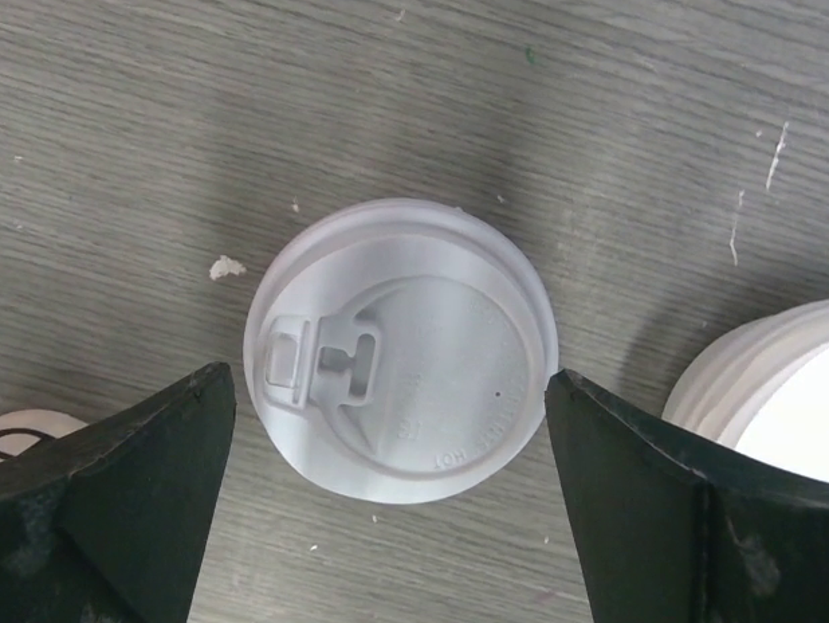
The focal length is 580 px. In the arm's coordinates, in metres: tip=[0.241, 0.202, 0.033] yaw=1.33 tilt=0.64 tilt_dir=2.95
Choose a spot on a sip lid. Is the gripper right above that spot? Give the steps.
Sip lid: pixel (403, 352)
Going straight down, the gripper lands at: (390, 371)
Gap right in the image ~ 0.003 m
Gap up in the image ~ 0.006 m
Image right, in the arm's axes = (cos(yaw), sin(yaw)) = (cos(1.33), sin(1.33)) = (0.238, 0.971)
Image up, in the arm's axes = (-sin(yaw), cos(yaw)) = (-0.971, 0.238)
Move = gap right * image right + gap up * image up = 0.003 * (0.238, 0.971) + 0.006 * (-0.971, 0.238) = (-0.005, 0.004) m
Target = tip + move = (0.241, 0.202) + (-0.005, 0.004) = (0.236, 0.206) m
Length of the move = sqrt((-0.005)**2 + 0.004**2) = 0.006 m
Lined up (within 0.02 m)? 0.006 < 0.02, so yes
